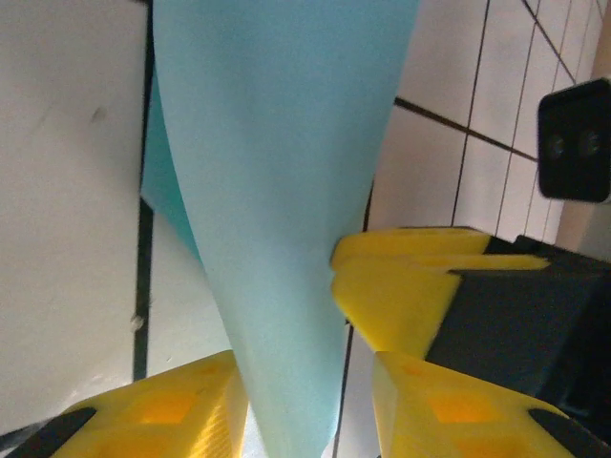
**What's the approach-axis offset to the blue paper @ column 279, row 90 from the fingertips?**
The blue paper @ column 279, row 90 is 5.7 centimeters ahead.

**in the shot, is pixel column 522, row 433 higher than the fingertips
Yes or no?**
No.

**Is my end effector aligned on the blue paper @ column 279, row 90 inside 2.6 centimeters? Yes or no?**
no

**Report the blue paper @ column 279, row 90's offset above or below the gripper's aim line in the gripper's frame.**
Shift 5.9 centimeters up.

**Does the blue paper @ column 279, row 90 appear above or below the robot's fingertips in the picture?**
The blue paper @ column 279, row 90 appears above the robot's fingertips in the picture.

